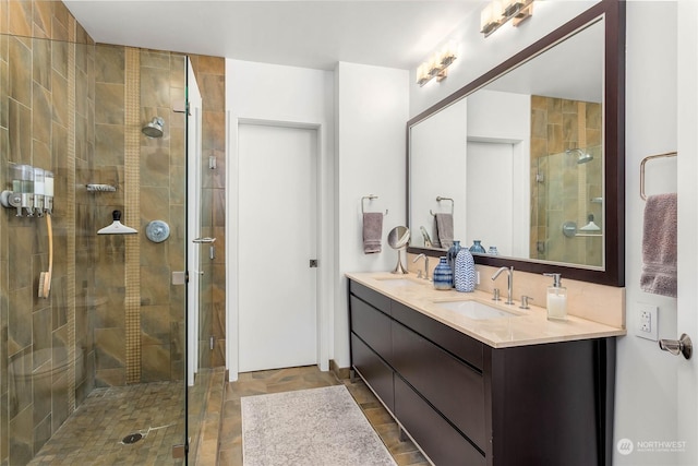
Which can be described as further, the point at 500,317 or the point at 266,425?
the point at 266,425

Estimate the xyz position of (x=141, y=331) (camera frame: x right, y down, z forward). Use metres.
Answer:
(-1.46, 0.69, 2.63)

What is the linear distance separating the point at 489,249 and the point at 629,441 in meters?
1.11

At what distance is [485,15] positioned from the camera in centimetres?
214

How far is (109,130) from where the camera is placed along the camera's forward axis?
2543 mm

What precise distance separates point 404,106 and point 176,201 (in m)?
1.98

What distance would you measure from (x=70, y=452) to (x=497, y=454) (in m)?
2.11

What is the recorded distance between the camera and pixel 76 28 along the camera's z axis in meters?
2.44

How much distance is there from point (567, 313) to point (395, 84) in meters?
2.31

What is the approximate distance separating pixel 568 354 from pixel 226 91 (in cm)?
290

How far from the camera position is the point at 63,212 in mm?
2158

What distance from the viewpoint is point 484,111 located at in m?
2.27

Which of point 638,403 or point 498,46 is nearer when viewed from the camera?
point 638,403

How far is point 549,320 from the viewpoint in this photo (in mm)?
1573

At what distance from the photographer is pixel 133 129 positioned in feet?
8.43

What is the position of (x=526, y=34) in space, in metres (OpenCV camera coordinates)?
(0.91, -1.02, 1.92)

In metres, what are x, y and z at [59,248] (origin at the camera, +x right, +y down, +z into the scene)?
(-1.64, 0.09, 2.12)

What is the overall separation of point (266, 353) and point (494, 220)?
220 cm

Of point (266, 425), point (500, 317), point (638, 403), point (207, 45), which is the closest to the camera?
point (638, 403)

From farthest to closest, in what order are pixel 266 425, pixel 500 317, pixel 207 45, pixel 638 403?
1. pixel 207 45
2. pixel 266 425
3. pixel 500 317
4. pixel 638 403

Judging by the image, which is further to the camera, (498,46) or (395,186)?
(395,186)

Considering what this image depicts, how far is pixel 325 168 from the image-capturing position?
321 centimetres

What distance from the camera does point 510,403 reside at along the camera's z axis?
131cm
